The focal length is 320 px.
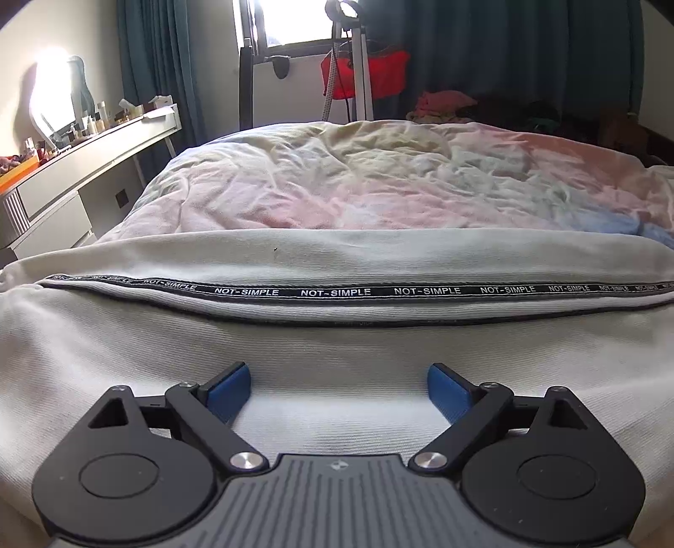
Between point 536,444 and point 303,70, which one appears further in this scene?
point 303,70

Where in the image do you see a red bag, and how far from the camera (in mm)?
[388, 76], 1055 mm

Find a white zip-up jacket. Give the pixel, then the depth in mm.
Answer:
[337, 350], 162 mm

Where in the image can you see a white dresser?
(84, 169)

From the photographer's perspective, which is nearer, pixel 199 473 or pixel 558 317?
pixel 199 473

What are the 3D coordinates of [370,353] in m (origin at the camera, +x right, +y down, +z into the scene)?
(0.016, 0.032, 0.160)

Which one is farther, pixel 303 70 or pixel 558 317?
pixel 303 70

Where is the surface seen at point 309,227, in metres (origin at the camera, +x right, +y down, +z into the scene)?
(-0.028, -0.061, 0.295)

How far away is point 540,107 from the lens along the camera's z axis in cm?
108.9

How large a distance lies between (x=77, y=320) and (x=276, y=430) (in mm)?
184

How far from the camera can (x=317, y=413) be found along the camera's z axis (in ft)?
0.445

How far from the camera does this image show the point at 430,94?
1220 millimetres

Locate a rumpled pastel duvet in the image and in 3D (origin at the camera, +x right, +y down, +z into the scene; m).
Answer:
[379, 181], at (0.052, -0.141, 0.386)

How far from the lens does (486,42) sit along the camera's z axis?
110.5 cm

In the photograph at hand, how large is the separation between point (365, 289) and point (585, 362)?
145mm

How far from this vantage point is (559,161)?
43.4cm

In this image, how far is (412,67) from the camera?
4.259 feet

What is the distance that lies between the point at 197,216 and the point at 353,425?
0.910 ft

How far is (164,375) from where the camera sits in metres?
0.152

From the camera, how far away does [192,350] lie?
16.1 cm

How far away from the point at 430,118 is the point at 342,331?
1.366 m
